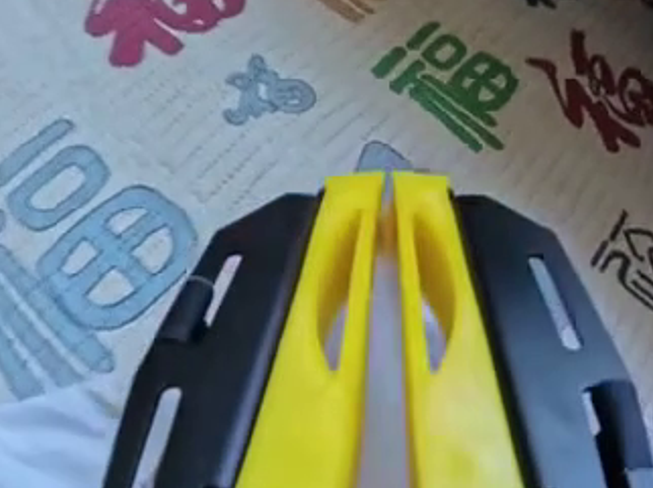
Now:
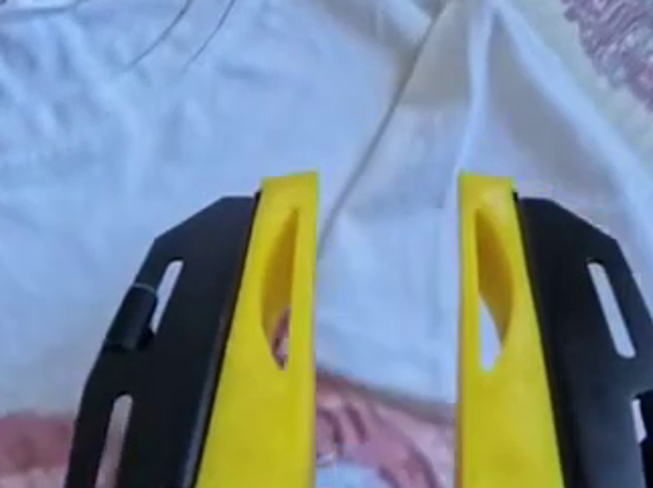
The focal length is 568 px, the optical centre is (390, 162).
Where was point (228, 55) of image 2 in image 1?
out of view
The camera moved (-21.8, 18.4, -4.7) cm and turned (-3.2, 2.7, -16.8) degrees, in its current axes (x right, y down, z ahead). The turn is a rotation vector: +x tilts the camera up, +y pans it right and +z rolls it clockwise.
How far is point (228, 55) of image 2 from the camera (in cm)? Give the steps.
Match in image 1: out of view, so can't triangulate
Estimated depth ~ 24.1 cm
